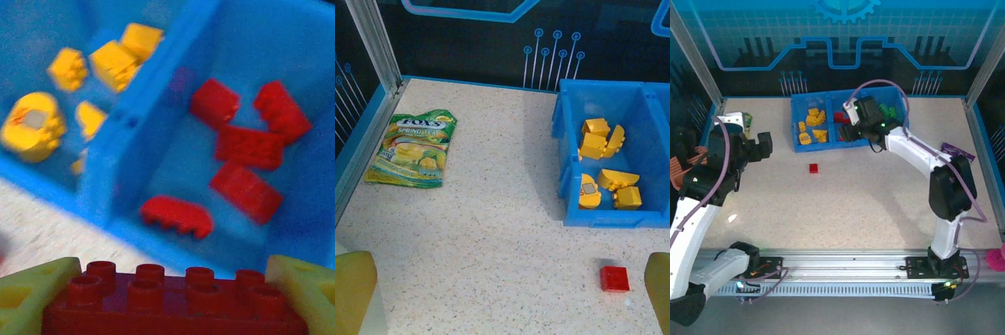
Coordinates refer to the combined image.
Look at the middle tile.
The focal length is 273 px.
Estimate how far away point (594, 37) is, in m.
0.530
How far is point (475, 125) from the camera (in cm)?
55.7
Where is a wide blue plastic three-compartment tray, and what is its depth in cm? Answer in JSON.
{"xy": [610, 217], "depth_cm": 39.6}
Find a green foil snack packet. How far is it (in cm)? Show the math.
Location: (412, 148)
Endpoints: (382, 140), (447, 155)
Size in pixels = sqrt((447 - 382)^2 + (155 - 140)^2) = 67 px
Physical size ≈ 12.4 cm
Distance = focal length * physical size / size in pixels = 273 * 12.4 / 67 = 50.5 cm
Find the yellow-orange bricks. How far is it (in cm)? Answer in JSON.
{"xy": [618, 179], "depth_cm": 45.4}
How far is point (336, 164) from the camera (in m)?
0.511
